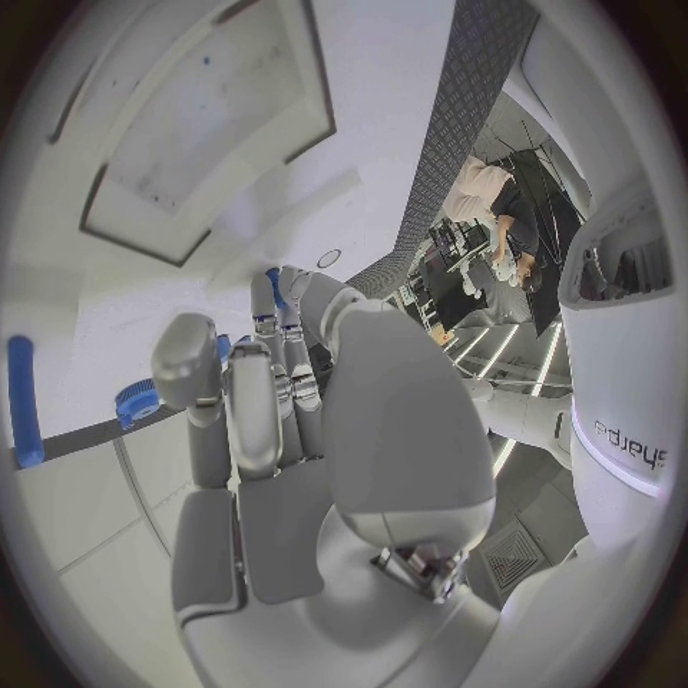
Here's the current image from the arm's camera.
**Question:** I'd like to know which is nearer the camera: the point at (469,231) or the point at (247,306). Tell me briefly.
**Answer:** It looks like the point at (247,306) is nearer.

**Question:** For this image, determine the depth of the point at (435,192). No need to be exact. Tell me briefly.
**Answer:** Roughly 160mm.

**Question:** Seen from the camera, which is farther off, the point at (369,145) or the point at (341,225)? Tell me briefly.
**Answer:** The point at (341,225) is deeper.

